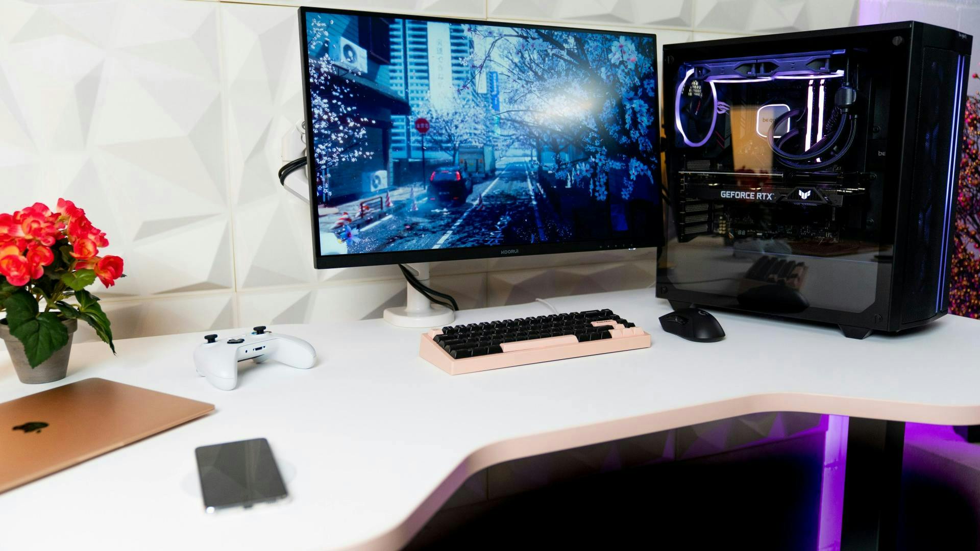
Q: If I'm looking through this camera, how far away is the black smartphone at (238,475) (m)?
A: 0.99
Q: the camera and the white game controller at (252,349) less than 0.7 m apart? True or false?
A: false
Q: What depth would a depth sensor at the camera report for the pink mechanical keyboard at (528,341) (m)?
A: 1.33
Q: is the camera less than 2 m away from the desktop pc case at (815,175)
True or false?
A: true
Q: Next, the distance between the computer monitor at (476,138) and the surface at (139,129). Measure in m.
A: 0.52
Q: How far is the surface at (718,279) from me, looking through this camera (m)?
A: 1.56
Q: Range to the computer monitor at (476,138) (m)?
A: 1.49
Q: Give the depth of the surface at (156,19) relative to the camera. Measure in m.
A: 1.52
